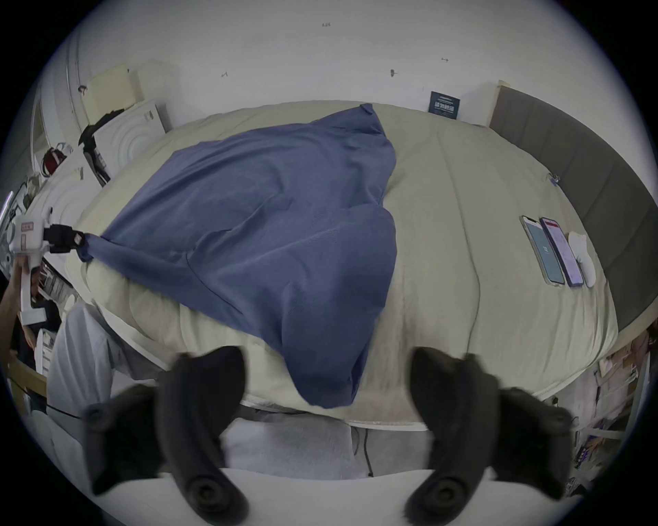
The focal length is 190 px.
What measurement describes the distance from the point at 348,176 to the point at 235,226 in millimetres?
176

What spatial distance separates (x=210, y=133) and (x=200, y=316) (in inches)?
27.64

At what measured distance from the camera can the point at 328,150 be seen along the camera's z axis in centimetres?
32.7

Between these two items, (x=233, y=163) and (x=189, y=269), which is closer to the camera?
(x=189, y=269)

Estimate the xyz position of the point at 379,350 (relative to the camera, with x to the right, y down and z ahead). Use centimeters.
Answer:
(4.2, 7.3, 14.8)

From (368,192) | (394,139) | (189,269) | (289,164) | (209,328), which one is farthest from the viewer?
(394,139)

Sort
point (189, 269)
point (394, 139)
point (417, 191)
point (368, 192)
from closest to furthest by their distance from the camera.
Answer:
point (189, 269) < point (368, 192) < point (417, 191) < point (394, 139)

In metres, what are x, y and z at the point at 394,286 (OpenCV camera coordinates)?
(0.064, 0.022, 0.182)

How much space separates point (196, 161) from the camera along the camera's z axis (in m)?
0.363

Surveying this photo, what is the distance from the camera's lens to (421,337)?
0.498 feet

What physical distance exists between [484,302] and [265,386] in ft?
0.755

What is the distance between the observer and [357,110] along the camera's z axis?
339mm

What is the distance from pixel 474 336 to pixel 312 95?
1228mm

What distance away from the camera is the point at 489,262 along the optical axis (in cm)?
19.3

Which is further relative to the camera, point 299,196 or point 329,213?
point 299,196

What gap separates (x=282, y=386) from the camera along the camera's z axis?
0.435 feet

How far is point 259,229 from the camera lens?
0.215 meters

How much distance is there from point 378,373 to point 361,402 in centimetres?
2.7

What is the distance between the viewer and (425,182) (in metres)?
0.282

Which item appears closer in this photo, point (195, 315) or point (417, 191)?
point (195, 315)

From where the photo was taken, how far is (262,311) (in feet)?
0.461

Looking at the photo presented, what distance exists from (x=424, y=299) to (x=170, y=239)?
33.1 centimetres

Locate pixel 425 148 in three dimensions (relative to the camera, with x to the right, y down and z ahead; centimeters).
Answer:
(22.2, -26.5, 36.2)
